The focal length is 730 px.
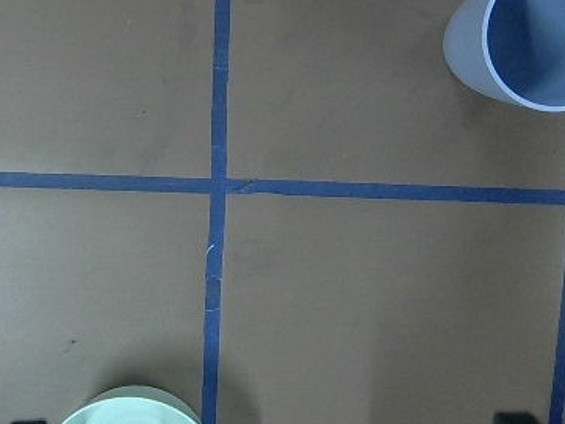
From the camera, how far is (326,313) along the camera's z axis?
1.627 ft

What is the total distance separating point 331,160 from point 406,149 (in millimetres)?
49

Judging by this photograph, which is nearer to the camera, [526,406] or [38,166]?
[38,166]

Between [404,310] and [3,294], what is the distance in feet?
0.877

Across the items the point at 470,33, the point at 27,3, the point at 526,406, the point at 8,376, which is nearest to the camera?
the point at 470,33

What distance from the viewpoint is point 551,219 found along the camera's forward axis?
49.8 cm

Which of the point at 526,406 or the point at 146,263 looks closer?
the point at 146,263

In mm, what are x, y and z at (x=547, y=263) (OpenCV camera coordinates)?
(174, 34, 503)

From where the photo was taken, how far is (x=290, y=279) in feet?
1.607

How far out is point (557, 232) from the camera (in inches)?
19.68

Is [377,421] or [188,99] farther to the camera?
[377,421]

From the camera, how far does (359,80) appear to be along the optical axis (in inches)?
18.53

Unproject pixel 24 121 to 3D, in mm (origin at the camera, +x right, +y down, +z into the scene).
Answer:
(-167, -58, 455)

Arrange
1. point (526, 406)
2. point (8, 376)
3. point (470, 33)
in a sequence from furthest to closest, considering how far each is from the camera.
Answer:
point (526, 406), point (8, 376), point (470, 33)

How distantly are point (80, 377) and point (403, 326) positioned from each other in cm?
22.0

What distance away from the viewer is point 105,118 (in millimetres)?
460

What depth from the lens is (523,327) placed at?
50.9cm

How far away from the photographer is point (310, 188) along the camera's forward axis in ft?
1.575

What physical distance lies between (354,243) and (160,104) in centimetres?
15.7

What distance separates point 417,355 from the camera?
50.6 centimetres

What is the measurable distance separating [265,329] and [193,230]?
0.083 metres

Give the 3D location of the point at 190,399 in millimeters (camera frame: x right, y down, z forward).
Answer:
(-63, 127, 498)

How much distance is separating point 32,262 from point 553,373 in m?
0.358
